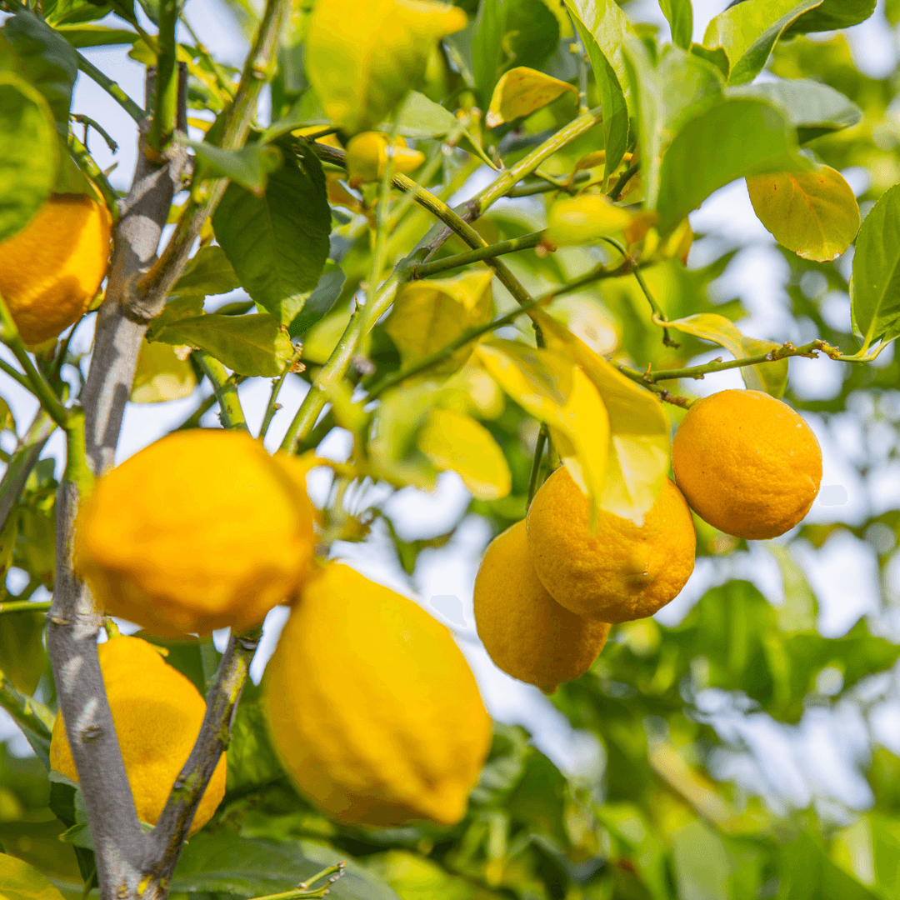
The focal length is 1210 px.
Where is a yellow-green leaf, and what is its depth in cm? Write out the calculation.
Pixel: (625, 427)
Edges: (538, 311), (653, 502)
Apparent size = √((653 − 538)² + (502 − 311)²) = 223 px
Physical size ≈ 7.8 cm
Distance = focal length × physical size ÷ apparent size = 1210 × 7.8 ÷ 223 = 42.3 cm
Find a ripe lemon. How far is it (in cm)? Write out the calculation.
Pixel: (373, 705)
Edges: (311, 578), (443, 823)
Apparent size = √((443 − 311)² + (823 − 578)²) = 278 px
Physical size ≈ 8.5 cm
Distance = focal length × physical size ÷ apparent size = 1210 × 8.5 ÷ 278 = 37.0 cm
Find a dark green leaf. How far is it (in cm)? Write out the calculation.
Pixel: (277, 236)
Edges: (270, 312), (306, 149)
Apparent size = √((306 − 270)² + (312 − 149)²) = 167 px
Physical size ≈ 6.5 cm
Distance = focal length × physical size ÷ apparent size = 1210 × 6.5 ÷ 167 = 47.1 cm
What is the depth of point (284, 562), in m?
0.36
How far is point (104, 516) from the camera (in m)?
0.35
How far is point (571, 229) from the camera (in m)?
0.36
